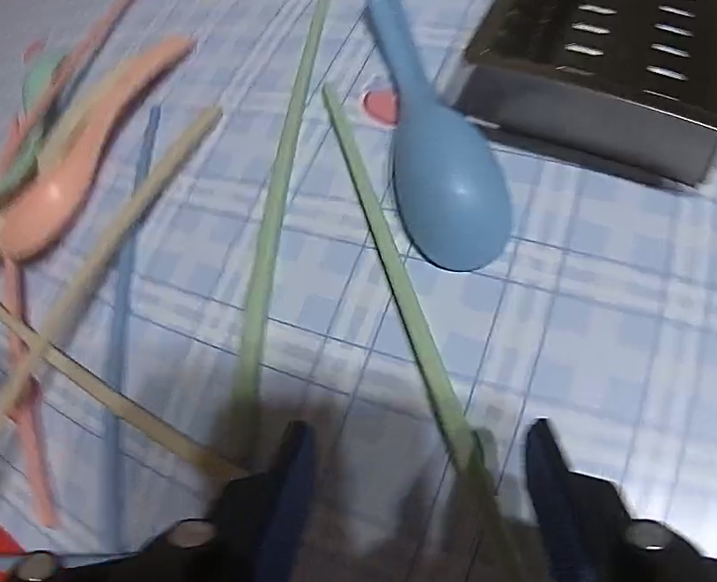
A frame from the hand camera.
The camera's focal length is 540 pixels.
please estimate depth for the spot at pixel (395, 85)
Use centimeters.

Roughly 21.5 centimeters

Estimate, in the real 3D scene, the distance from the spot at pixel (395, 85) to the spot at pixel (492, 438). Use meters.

Roughly 0.146 meters

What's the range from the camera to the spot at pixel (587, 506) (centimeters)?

Roughly 8.2 centimeters

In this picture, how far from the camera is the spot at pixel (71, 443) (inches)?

Roughly 7.6 inches

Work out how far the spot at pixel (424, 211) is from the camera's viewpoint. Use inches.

Roughly 7.0 inches

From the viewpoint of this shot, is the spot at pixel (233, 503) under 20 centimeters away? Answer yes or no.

Yes

